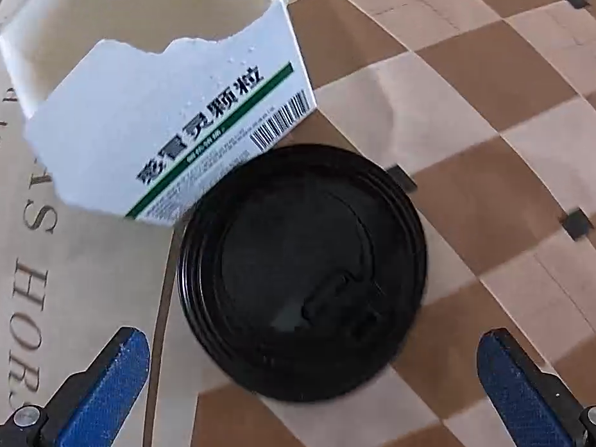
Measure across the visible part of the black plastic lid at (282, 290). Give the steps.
Physical span ≈ 9.9 cm
Edges: (209, 357), (400, 186)
Span in the image = √((400 - 209)² + (357 - 186)²) = 256 px
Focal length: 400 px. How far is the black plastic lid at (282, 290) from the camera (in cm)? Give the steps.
Distance = focal length × physical span / span in the image = 400 × 9.9 / 256 = 15.5 cm
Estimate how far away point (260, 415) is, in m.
0.147
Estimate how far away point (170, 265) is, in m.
0.156
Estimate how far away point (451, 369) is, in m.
0.139
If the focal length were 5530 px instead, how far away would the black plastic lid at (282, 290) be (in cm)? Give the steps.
Distance = focal length × physical span / span in the image = 5530 × 9.9 / 256 = 213.9 cm
